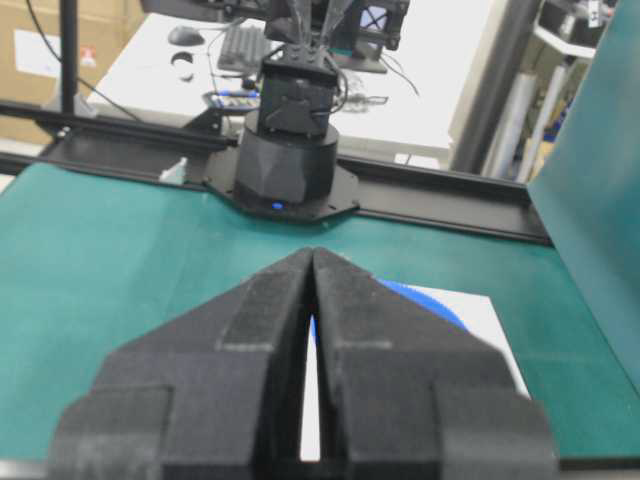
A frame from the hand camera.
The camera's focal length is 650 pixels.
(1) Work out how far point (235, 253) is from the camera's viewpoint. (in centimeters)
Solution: Around 59.3 centimetres.
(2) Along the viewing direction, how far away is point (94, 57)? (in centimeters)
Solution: Around 159.5 centimetres.
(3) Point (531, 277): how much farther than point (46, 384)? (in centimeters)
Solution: Roughly 23.3 centimetres farther from the camera.
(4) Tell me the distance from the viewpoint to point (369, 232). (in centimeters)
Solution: Maybe 73.0 centimetres.
